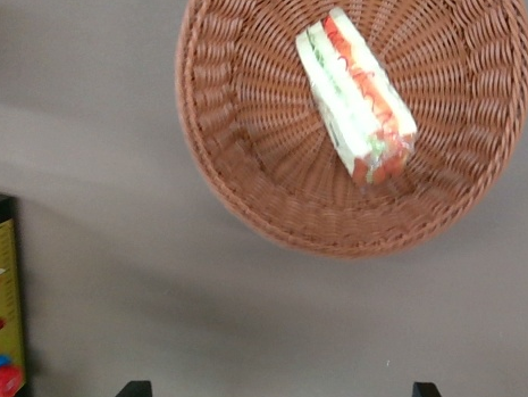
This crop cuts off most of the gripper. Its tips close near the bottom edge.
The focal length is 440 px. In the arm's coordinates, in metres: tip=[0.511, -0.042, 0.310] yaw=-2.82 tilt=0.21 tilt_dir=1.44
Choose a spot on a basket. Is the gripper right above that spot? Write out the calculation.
Basket: pixel (447, 30)
Going straight down, the gripper lands at: (331, 197)
Offset right in the picture ≈ 0.101 m
Offset up in the picture ≈ 0.149 m
Picture right, in the arm's axes = (cos(yaw), sin(yaw)) = (cos(-2.82), sin(-2.82)) = (-0.949, -0.316)
Picture up, in the arm's axes = (-sin(yaw), cos(yaw)) = (0.316, -0.949)
Move = offset right × picture right + offset up × picture up = 0.101 × (-0.949, -0.316) + 0.149 × (0.316, -0.949) = (-0.049, -0.173) m
Target = tip + move = (0.511, -0.042) + (-0.049, -0.173) = (0.462, -0.215) m
Distance to move = √((-0.049)² + (-0.173)²) = 0.180 m
Lined up (within 0.02 m)? 0.180 ≥ 0.02, so no
